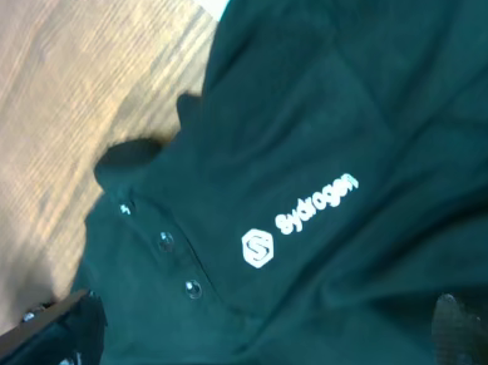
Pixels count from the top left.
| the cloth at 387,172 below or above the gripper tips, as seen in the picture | Above. |
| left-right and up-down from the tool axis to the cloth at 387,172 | 66 millimeters to the right, 27 millimeters down. |
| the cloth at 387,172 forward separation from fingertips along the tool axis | 134 millimeters. |
